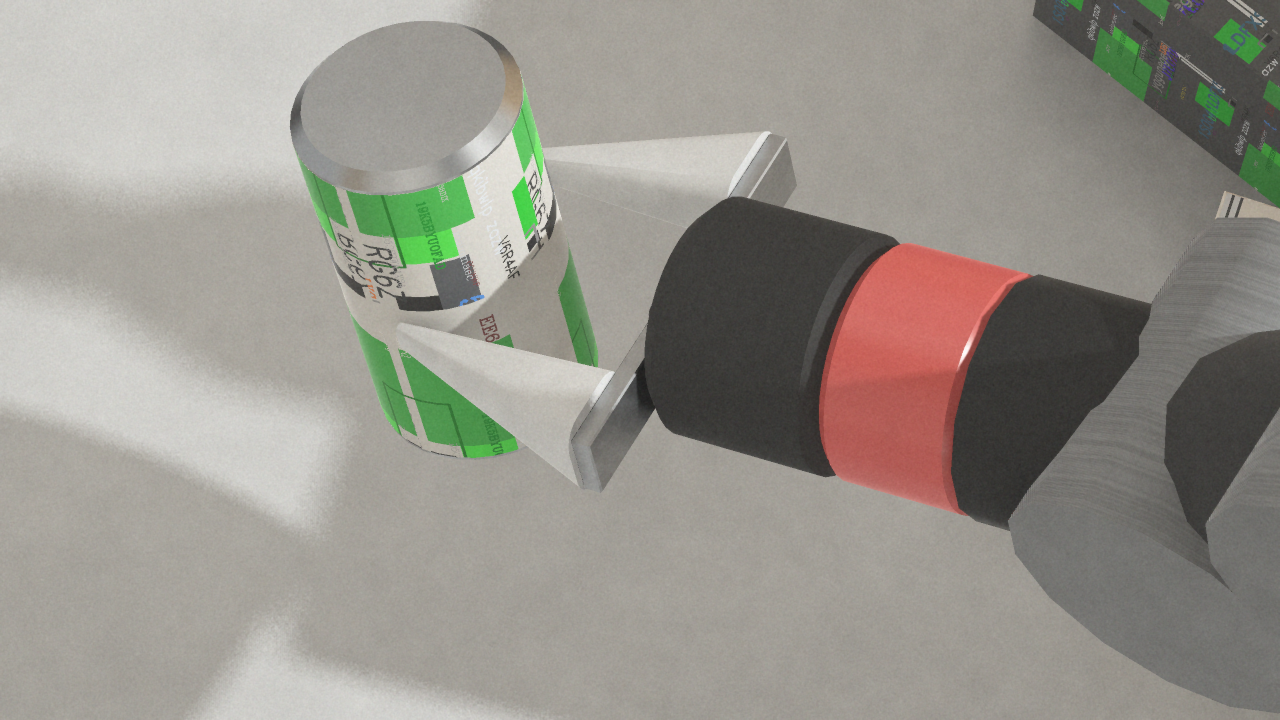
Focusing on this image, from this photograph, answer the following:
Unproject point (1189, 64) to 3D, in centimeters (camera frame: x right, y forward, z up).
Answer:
(18.5, 155.3, 9.9)

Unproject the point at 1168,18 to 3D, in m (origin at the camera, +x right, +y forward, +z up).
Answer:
(0.176, 1.538, 0.114)

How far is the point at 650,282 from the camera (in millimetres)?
1573

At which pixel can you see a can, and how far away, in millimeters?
(438, 217), 1264 millimeters

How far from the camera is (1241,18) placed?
1529 mm

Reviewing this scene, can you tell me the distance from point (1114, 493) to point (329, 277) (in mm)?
467

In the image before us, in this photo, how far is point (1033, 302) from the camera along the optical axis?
1.221 meters

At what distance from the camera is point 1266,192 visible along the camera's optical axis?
5.196 feet

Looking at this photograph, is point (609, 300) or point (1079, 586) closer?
point (1079, 586)

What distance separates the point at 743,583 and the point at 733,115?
0.172 meters

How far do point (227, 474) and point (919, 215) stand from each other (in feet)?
0.830

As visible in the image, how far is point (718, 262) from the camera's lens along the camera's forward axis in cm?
124.9

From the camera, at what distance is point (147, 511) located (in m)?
1.540

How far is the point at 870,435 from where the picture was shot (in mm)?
1229

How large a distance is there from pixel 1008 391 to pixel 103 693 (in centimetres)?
42.4

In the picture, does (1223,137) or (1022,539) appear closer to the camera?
(1022,539)

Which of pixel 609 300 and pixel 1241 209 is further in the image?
pixel 609 300

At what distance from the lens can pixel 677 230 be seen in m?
1.581
